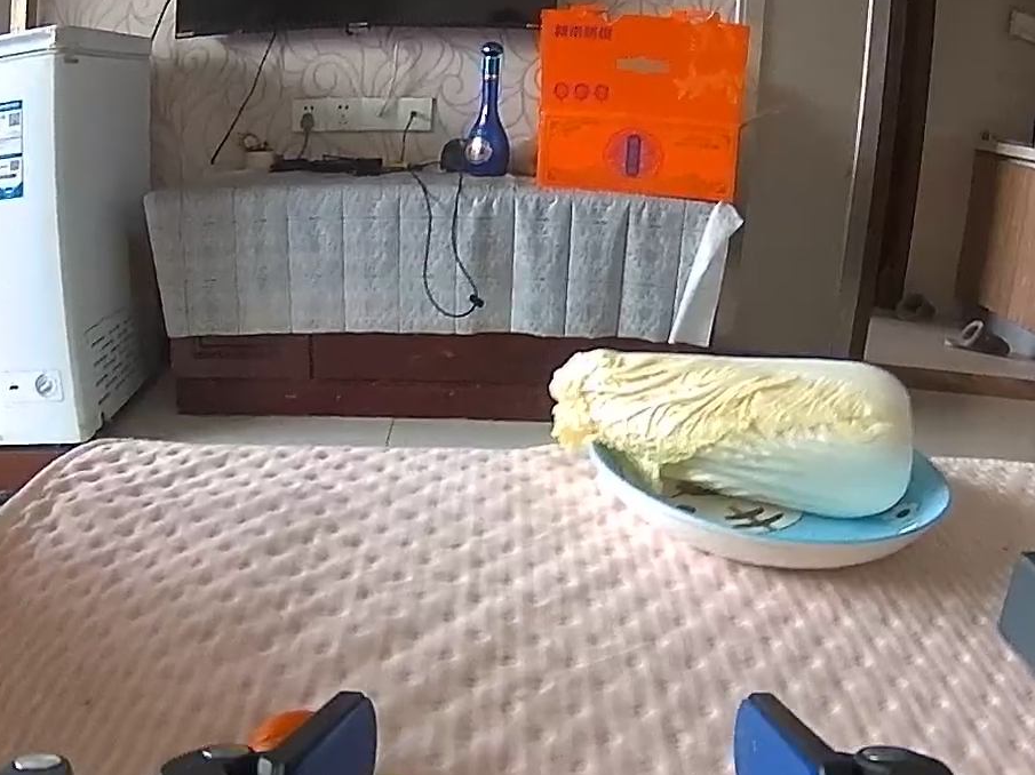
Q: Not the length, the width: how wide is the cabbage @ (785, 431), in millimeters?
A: 73 millimeters.
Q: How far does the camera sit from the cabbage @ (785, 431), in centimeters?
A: 43.2 centimeters.
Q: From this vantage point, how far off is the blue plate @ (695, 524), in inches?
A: 15.6 inches.
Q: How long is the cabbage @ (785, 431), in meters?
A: 0.197 meters.
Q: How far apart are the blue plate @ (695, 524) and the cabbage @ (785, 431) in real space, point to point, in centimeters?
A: 8.0 centimeters.
